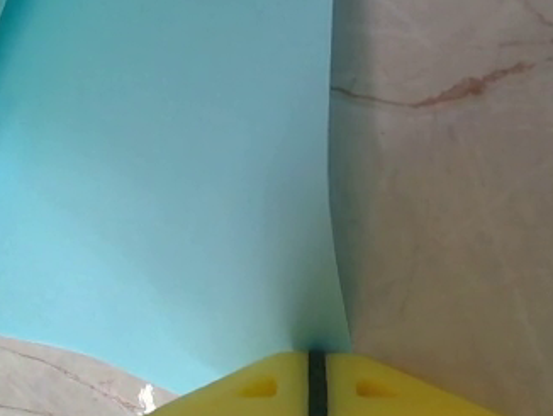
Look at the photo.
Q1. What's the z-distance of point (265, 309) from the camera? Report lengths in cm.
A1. 9.5

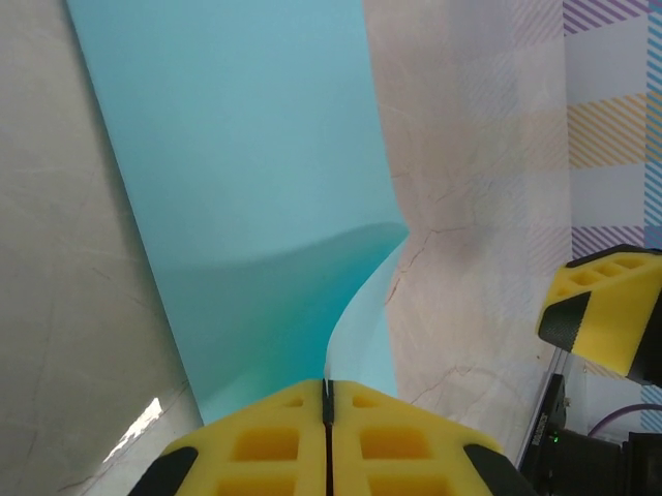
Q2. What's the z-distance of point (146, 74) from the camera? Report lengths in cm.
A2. 9.1

